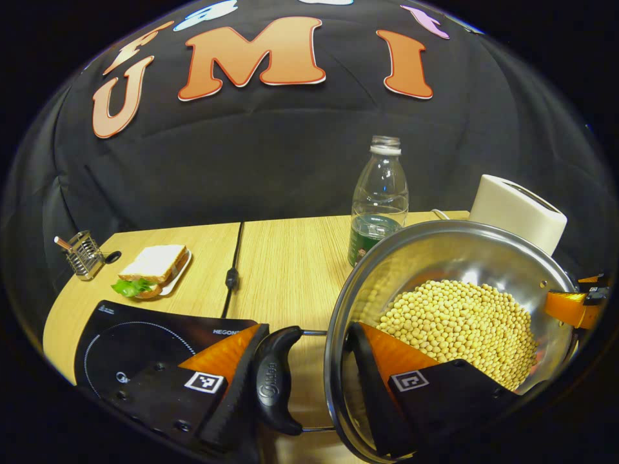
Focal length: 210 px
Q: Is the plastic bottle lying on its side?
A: No, the bottle is standing upright.
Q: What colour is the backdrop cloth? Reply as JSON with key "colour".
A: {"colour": "black"}
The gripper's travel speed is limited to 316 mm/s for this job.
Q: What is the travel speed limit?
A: The travel speed limit is 316 mm/s.
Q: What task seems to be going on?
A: The robot seems to be handling a metal pot of soybean-like beans next to a cooktop.
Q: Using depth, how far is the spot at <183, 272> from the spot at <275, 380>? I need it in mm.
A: 326
